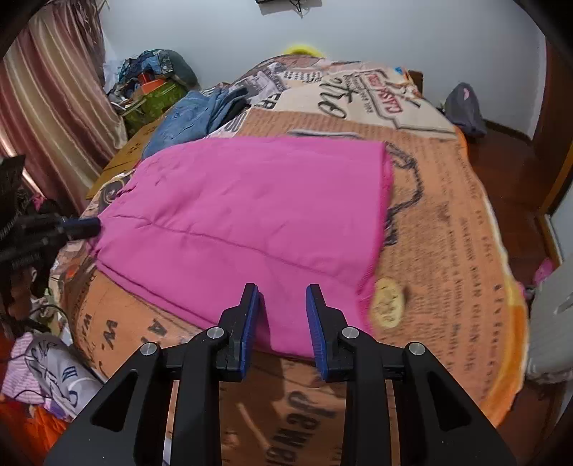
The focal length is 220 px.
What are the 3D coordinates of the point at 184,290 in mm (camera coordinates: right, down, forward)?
(-64, 35, 136)

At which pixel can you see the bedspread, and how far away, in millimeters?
[448,201], 220 millimeters

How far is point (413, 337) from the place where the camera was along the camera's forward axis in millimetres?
133

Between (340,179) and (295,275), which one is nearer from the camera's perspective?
(295,275)

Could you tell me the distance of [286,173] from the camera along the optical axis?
0.703ft

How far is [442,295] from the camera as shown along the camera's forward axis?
150 millimetres

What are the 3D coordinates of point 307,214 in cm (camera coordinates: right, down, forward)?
(2.2, -1.9, 17.7)

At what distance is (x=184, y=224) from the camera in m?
0.175

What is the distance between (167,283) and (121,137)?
191.9 cm

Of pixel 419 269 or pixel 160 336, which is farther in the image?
pixel 419 269

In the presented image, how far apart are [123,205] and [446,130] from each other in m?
0.543

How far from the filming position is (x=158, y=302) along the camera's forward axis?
0.435 feet

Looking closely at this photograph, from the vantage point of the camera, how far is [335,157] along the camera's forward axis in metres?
0.228

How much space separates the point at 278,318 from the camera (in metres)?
0.121

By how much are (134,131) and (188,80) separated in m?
0.615

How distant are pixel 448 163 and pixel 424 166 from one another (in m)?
0.053

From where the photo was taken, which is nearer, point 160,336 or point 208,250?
point 160,336

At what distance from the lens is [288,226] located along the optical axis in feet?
0.556
